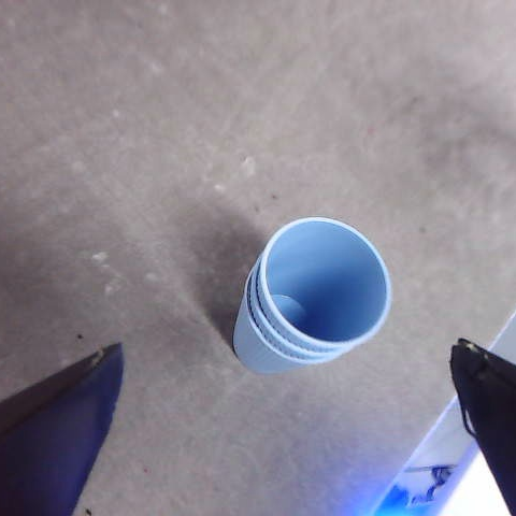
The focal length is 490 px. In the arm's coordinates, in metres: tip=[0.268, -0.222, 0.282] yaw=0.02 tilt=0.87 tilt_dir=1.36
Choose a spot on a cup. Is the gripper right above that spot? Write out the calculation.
Cup: at (316, 300)
Going straight down, the gripper lands at: (195, 459)
Offset right in the image: about 0.078 m
Offset up in the image: about 0.110 m
Image right, in the arm's axes = (cos(yaw), sin(yaw)) = (cos(0.02), sin(0.02)) = (1.000, 0.020)
Image up, in the arm's axes = (-sin(yaw), cos(yaw)) = (-0.020, 1.000)
Move = offset right * image right + offset up * image up = 0.078 * (1.000, 0.020) + 0.110 * (-0.020, 1.000) = (0.076, 0.112) m
Goal = tip + move = (0.268, -0.222) + (0.076, 0.112) = (0.344, -0.110) m
Length of the move = sqrt(0.076^2 + 0.112^2) = 0.135 m
Lined up (within 0.02 m)? 0.135 >= 0.02, so no
